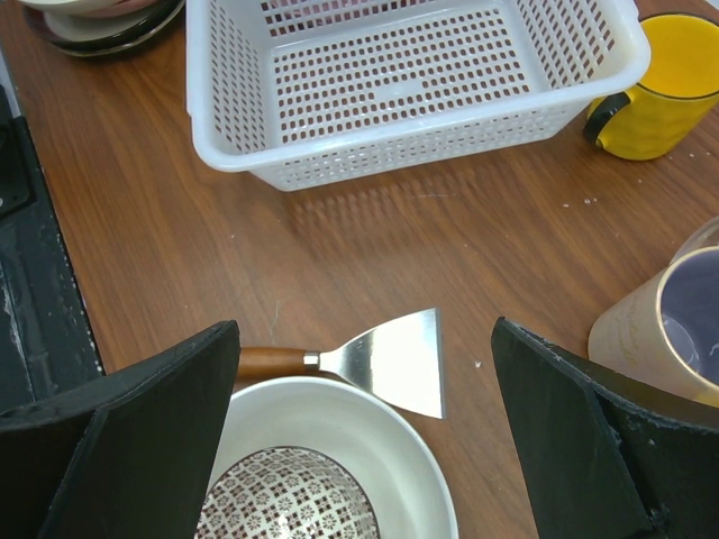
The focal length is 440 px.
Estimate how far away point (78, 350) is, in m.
0.397
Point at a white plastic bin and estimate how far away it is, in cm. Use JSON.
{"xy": [312, 92], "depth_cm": 46.6}
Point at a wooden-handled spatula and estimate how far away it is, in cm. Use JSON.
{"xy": [393, 362], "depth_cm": 36.0}
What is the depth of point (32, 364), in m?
0.396
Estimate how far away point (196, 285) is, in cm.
40.9
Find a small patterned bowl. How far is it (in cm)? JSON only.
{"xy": [290, 493], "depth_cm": 27.5}
